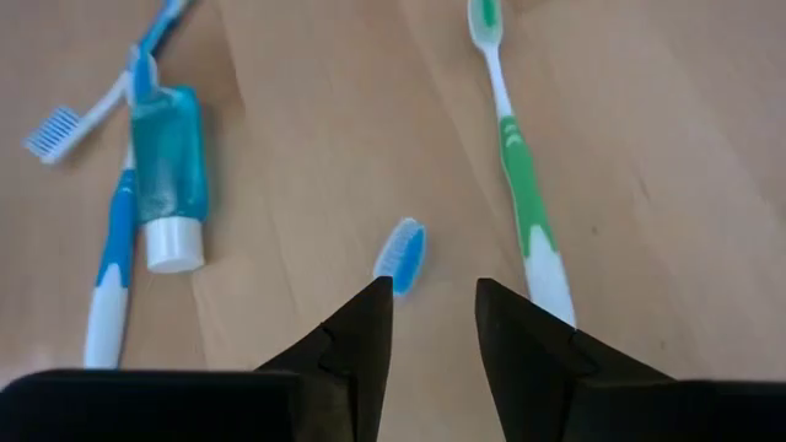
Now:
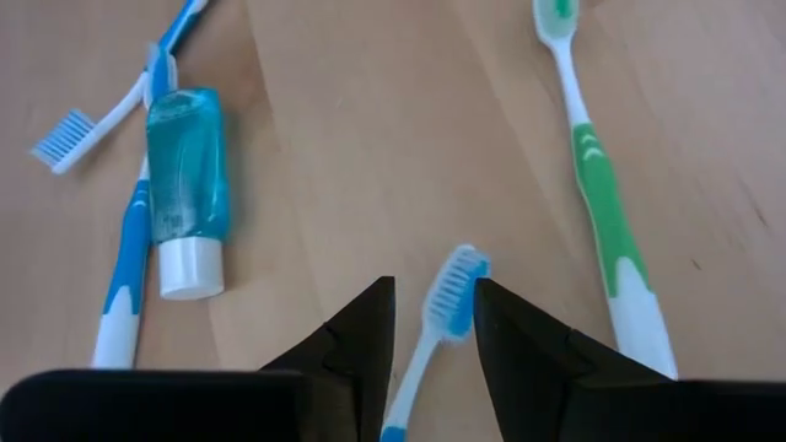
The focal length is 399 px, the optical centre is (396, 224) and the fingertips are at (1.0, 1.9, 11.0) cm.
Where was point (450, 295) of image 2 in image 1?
[393, 259]
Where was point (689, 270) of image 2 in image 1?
[590, 235]
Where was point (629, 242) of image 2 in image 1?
[540, 212]
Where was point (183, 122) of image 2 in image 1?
[164, 117]
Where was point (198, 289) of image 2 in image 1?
[181, 261]
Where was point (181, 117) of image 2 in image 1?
[162, 112]
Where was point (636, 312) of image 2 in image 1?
[545, 269]
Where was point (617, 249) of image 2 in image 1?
[531, 219]
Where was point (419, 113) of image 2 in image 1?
[372, 109]
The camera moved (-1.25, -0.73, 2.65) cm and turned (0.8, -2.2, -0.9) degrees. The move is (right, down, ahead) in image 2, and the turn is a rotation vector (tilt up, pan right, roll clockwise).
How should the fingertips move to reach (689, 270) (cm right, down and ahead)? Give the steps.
Same point in image 1: (590, 235)
Lens distortion: small
Without the rotation = (590, 235) rotated by (-0.8, 2.2, 0.9) degrees = (609, 244)
Parallax in x = 609 - 689 = -80 px
Pixels from centre = 609 - 396 = 213 px
Depth = (focal length * move right - pixels from centre * move ahead) / parallax = (399 * (-1.25) - 213 * 2.65) / (-80) = (-498.75 - 564.45) / (-80) = -1063.2 / (-80) = 13.3 cm
Right of the camera = (x - centre x) * depth / focal length = (689 - 396) * 13.3 / 399 = 9.8 cm
Down from the camera = (y - centre y) * depth / focal length = (270 - 224) * 13.3 / 399 = 1.5 cm
From the fingertips = (right, down, depth) - fingertips = (9.8, 1.5, 13.3) - (1.0, 1.9, 11.0) = (8.8, -0.4, 2.3) cm
If I closed now, would that point be between the fingertips? no
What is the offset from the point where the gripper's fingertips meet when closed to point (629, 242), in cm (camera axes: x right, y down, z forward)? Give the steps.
Same point in image 1: (540, 212)
Lens distortion: small
Without the rotation = (540, 212) rotated by (-0.8, 2.2, 0.9) degrees = (558, 220)
Parallax in x = 558 - 629 = -71 px
Pixels from centre = 558 - 396 = 162 px
Depth = (focal length * move right - pixels from centre * move ahead) / parallax = (399 * (-1.25) - 162 * 2.65) / (-71) = (-498.75 - 429.3) / (-71) = -928.05 / (-71) = 13.1 cm
Right of the camera = (x - centre x) * depth / focal length = (629 - 396) * 13.1 / 399 = 7.6 cm
Down from the camera = (y - centre y) * depth / focal length = (242 - 224) * 13.1 / 399 = 0.6 cm
From the fingertips = (right, down, depth) - fingertips = (7.6, 0.6, 13.1) - (1.0, 1.9, 11.0) = (6.6, -1.3, 2.1) cm
If I closed now, would that point be between the fingertips? no
